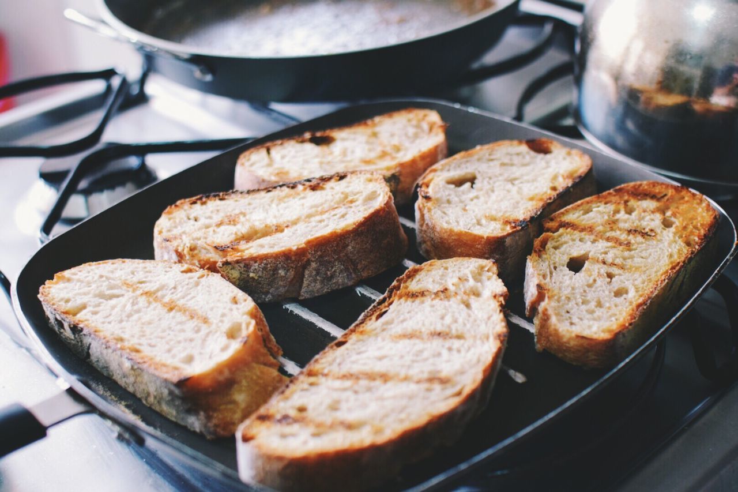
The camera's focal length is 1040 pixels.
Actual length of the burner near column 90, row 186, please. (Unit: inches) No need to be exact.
Roughly 3 in
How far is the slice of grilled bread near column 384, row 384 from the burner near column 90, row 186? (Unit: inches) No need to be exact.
Roughly 11 in
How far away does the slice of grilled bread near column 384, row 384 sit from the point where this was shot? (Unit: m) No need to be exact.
Roughly 0.42 m
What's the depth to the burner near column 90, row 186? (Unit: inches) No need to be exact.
Roughly 24 in
